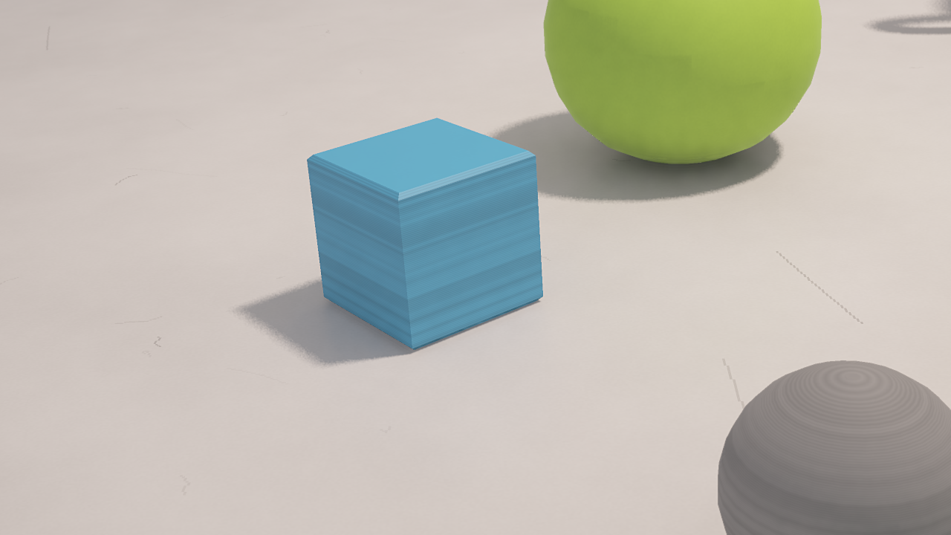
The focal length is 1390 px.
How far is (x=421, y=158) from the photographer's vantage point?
332 millimetres

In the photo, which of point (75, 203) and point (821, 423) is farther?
point (75, 203)

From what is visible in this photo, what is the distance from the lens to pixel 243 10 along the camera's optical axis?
2.161ft

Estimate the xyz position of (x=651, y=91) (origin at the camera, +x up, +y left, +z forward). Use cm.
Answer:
(5.0, -4.9, 39.2)

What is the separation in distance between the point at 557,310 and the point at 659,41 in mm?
90

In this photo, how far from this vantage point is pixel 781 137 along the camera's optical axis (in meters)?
0.446

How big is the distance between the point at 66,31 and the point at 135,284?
30.7cm

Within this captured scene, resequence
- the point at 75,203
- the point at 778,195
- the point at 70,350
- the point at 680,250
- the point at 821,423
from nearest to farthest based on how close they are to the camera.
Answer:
the point at 821,423 → the point at 70,350 → the point at 680,250 → the point at 778,195 → the point at 75,203

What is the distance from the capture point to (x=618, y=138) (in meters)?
0.411

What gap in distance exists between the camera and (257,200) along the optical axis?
1.399ft

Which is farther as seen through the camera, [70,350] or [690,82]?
[690,82]

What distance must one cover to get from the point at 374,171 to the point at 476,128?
0.153 meters

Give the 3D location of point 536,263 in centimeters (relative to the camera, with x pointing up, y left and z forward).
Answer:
(0.1, -1.5, 34.3)

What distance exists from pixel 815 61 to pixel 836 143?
0.124 feet

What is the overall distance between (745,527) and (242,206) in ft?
0.789

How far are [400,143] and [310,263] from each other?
54 millimetres

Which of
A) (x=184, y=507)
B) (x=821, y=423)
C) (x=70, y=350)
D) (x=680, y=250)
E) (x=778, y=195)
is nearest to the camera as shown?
(x=821, y=423)

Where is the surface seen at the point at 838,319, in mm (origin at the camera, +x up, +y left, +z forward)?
(-12, -86, 329)

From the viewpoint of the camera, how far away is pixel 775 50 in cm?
39.1

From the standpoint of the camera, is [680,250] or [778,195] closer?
[680,250]

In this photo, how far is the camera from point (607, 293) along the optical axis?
0.350 m

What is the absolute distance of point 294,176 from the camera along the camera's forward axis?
444 millimetres

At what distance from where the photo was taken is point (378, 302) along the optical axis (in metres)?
0.334
